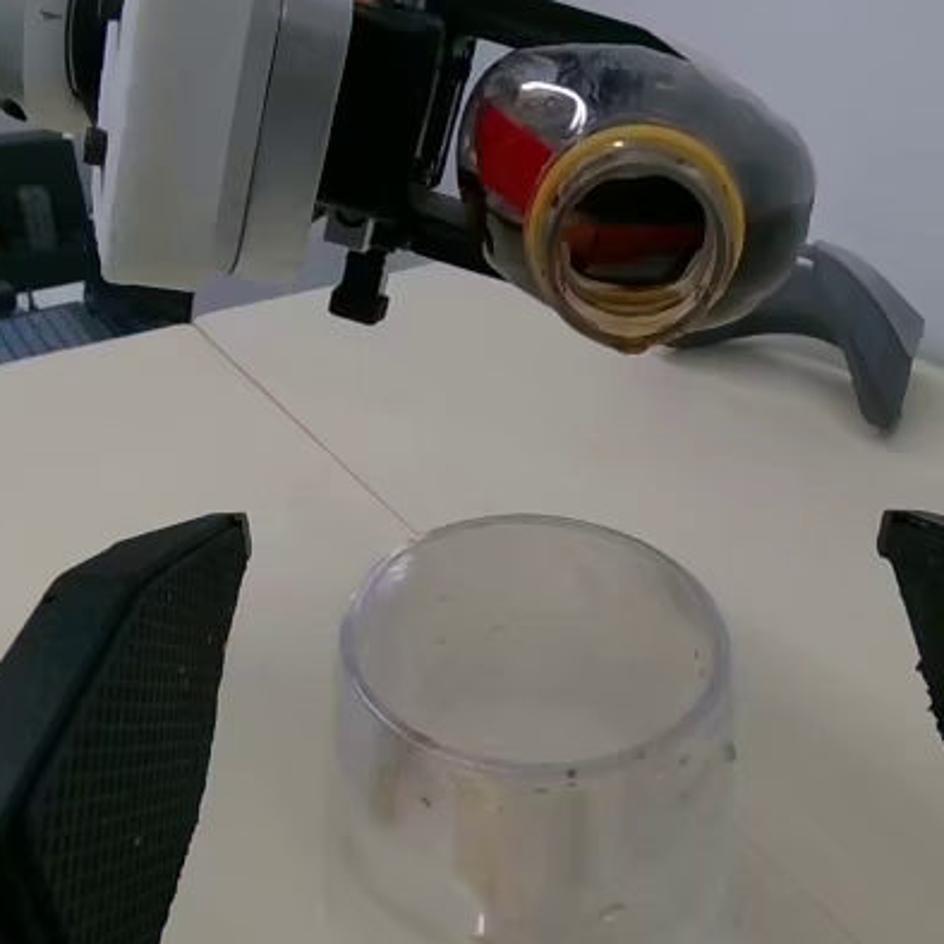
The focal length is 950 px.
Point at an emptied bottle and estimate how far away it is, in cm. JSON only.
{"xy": [592, 190], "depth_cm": 11.9}
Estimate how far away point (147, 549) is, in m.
0.085
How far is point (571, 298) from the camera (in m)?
0.121
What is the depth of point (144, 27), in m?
0.115
